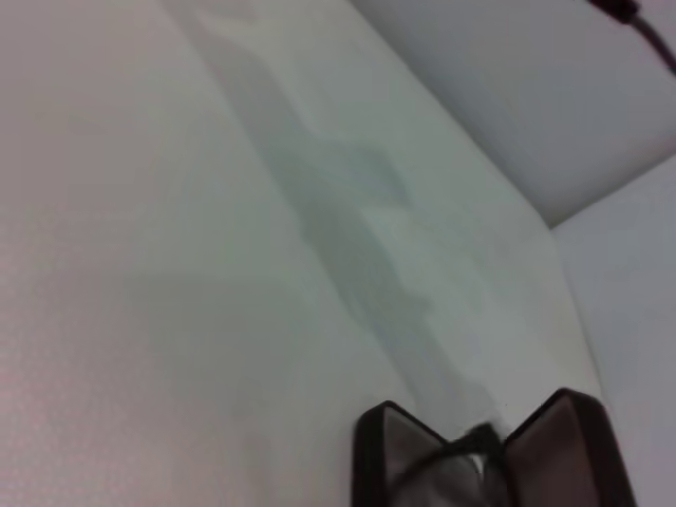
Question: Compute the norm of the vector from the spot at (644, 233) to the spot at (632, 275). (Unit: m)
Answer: 0.042 m

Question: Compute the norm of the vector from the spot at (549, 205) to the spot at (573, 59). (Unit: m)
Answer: 0.146 m

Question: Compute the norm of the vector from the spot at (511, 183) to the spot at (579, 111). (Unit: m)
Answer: 0.089 m

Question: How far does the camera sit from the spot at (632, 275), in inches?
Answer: 20.9 in

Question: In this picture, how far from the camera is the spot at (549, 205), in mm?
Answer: 639 mm

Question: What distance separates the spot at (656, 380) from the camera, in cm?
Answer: 45.5 cm

